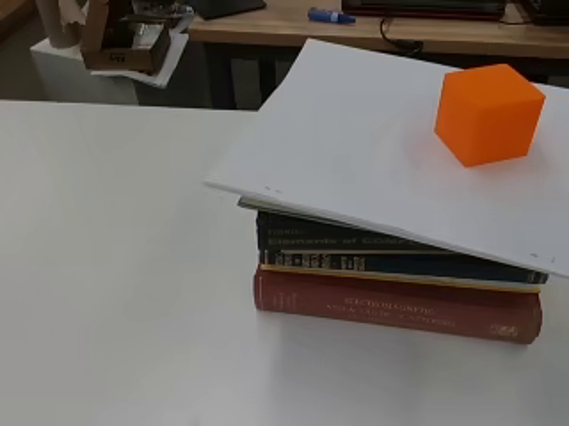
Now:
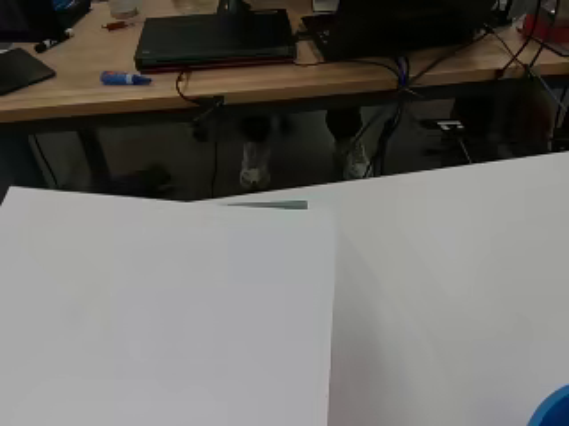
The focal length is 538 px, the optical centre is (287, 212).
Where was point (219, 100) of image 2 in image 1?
[418, 46]
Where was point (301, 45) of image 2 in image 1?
[508, 6]
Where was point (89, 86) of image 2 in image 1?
[296, 19]
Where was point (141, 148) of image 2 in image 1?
hidden
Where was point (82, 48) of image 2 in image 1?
out of view
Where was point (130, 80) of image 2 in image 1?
[335, 18]
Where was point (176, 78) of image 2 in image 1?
[380, 21]
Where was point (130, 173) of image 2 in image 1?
hidden
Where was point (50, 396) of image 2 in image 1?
[345, 188]
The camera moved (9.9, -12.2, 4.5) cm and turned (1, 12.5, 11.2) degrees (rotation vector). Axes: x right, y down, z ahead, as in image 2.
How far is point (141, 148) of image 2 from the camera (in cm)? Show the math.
Same point in image 1: hidden, so can't triangulate
Depth ≈ 216.9 cm
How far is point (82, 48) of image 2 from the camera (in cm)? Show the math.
Same point in image 1: out of view, so can't triangulate
Depth ≈ 134.8 cm
